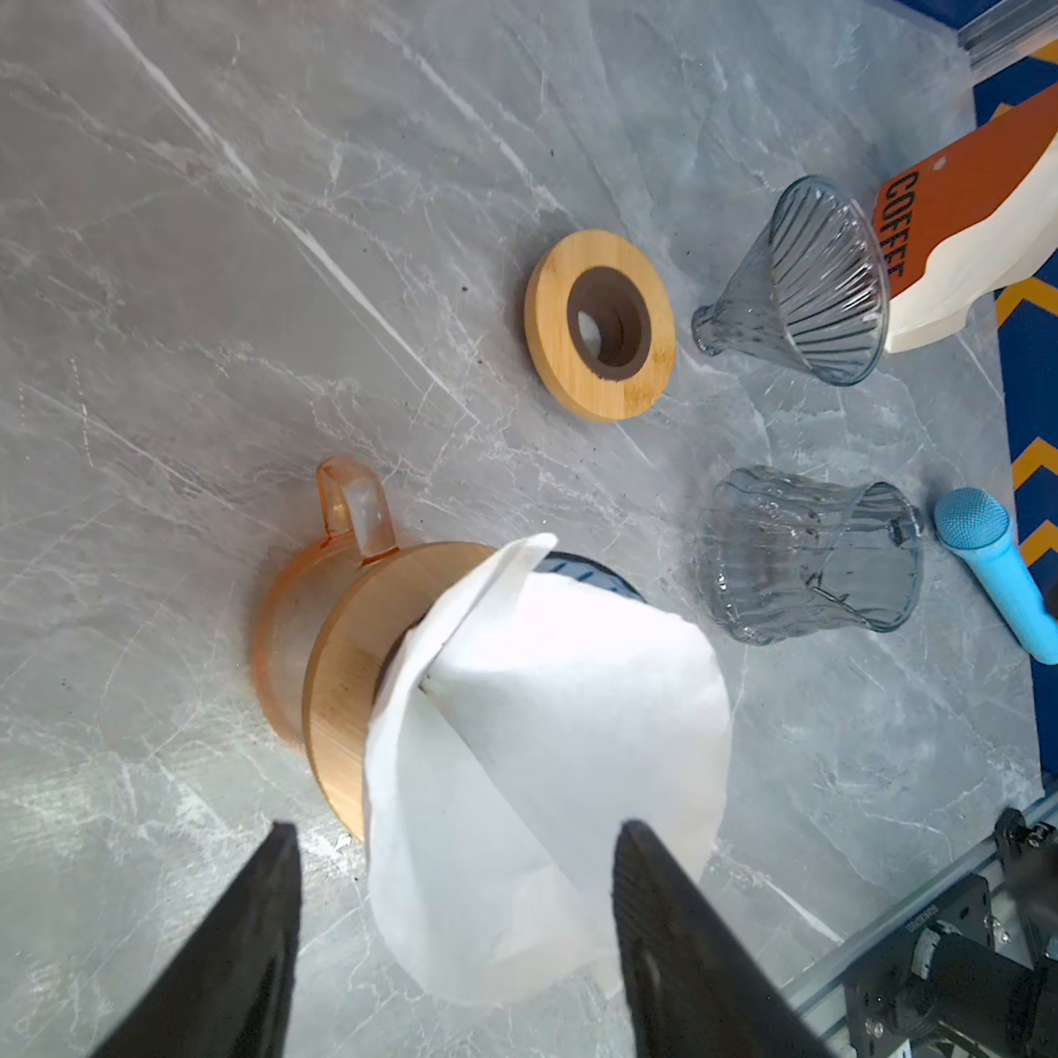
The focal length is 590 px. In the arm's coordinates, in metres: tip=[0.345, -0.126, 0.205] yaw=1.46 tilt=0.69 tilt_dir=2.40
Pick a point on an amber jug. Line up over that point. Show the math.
Amber jug: at (287, 642)
Going straight down, the gripper lands at: (389, 793)
Offset right in the image ≈ 0.009 m (measured parallel to the ground, though from here the point appears left of the landing spot)
Offset up in the image ≈ 0.012 m
Image right, in the arm's axes = (cos(yaw), sin(yaw)) = (cos(1.46), sin(1.46)) = (0.111, 0.994)
Image up, in the arm's axes = (-sin(yaw), cos(yaw)) = (-0.994, 0.111)
Move = offset right × image right + offset up × image up = 0.009 × (0.111, 0.994) + 0.012 × (-0.994, 0.111) = (-0.011, 0.010) m
New position = tip + move = (0.345, -0.126) + (-0.011, 0.010) = (0.334, -0.116) m
Distance to move = √((-0.011)² + 0.010²) = 0.015 m
Lined up before moving (within 0.02 m)? 0.015 < 0.02, so yes
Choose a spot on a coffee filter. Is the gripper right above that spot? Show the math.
Coffee filter: at (552, 733)
Going straight down, the gripper lands at: (389, 793)
Offset right in the image ≈ 0.066 m
Offset up in the image ≈ -0.005 m (measured parallel to the ground, though from here the point appears above the landing spot)
Image right, in the arm's axes = (cos(yaw), sin(yaw)) = (cos(1.46), sin(1.46)) = (0.111, 0.994)
Image up, in the arm's axes = (-sin(yaw), cos(yaw)) = (-0.994, 0.111)
Move = offset right × image right + offset up × image up = 0.066 × (0.111, 0.994) + (-0.005) × (-0.994, 0.111) = (0.012, 0.065) m
New position = tip + move = (0.345, -0.126) + (0.012, 0.065) = (0.357, -0.061) m
Distance to move = √(0.012² + 0.065²) = 0.066 m
Lined up (within 0.02 m)? 0.066 ≥ 0.02, so no
